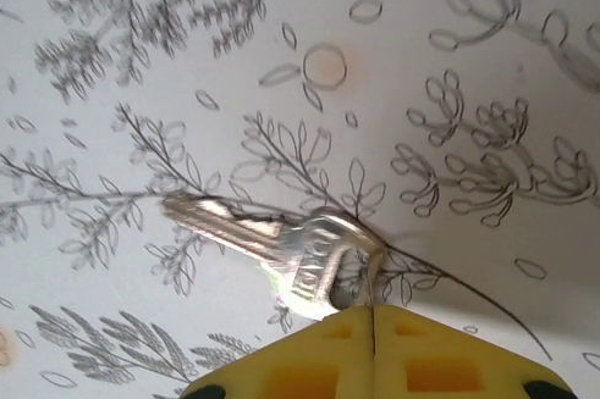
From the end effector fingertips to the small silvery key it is 2.5 centimeters.
